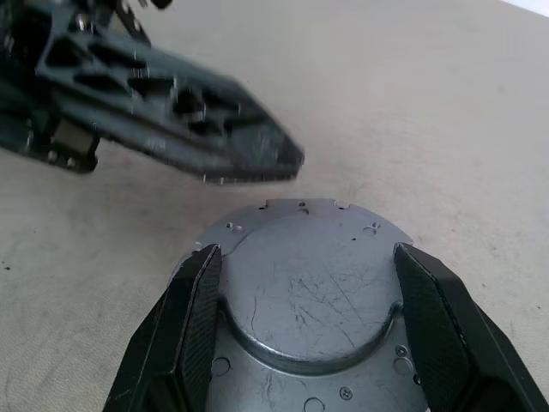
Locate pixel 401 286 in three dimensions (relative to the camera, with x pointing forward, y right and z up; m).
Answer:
(0.098, 0.038, -0.023)

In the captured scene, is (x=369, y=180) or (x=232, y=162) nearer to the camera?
(x=232, y=162)

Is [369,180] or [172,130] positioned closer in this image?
[172,130]

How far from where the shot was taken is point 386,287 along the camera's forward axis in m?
0.099

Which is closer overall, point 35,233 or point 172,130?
point 172,130

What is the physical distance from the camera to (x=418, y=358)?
0.083 metres

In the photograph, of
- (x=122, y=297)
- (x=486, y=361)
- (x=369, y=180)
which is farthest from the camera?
(x=369, y=180)

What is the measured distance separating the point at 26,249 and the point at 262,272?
13.7 centimetres

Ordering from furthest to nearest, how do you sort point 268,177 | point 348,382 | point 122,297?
point 122,297, point 268,177, point 348,382

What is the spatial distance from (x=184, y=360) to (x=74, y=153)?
7.6cm

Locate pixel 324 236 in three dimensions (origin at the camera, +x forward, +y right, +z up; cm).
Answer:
(11.2, 1.8, -1.0)

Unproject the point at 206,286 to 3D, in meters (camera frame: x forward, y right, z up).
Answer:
(0.087, -0.016, -0.021)

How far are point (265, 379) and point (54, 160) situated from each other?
0.089 m

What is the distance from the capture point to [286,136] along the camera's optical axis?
0.111 meters

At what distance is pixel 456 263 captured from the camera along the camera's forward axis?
0.171 m

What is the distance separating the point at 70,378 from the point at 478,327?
0.144 m

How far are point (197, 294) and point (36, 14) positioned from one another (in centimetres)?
8.5

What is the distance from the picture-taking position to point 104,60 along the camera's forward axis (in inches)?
3.55

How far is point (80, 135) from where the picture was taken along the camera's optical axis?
0.335 ft

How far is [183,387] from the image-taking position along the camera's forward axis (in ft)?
0.207

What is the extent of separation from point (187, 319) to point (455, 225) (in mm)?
169

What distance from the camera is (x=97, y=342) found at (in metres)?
0.142

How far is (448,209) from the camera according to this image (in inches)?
7.76
